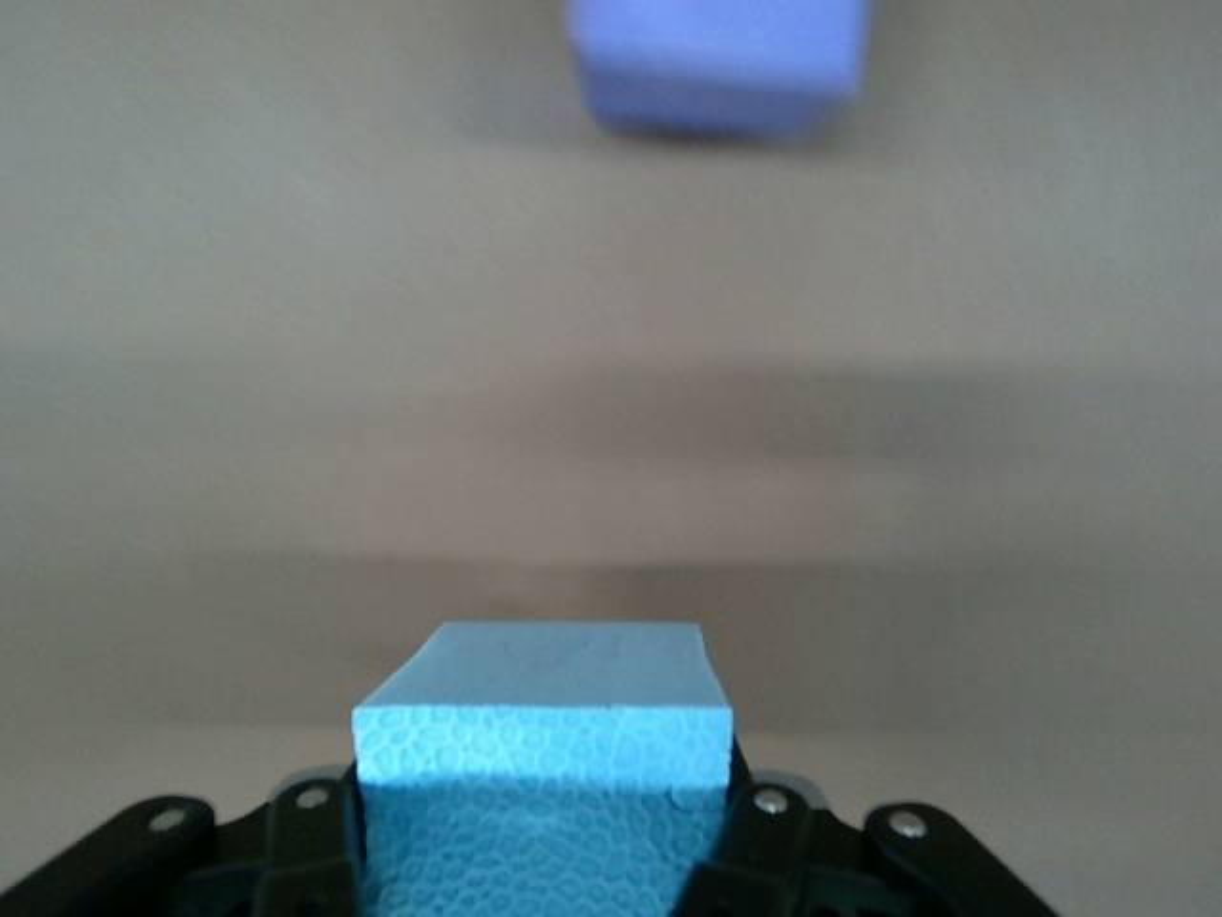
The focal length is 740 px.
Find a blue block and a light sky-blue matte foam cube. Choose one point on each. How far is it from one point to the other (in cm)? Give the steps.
Blue block: at (739, 67), depth ≈ 15.9 cm
Light sky-blue matte foam cube: at (545, 763), depth ≈ 12.1 cm
Difference in the image plane ≈ 14.0 cm
Depth difference = 15.9 - 12.1 = 3.8 cm
Straight-line distance = √(difference in the image plane² + depth difference²) = √(14.0² + 3.8²) = 14.5 cm
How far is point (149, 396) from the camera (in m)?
0.232
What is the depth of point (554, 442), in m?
0.237
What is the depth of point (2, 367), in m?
0.230
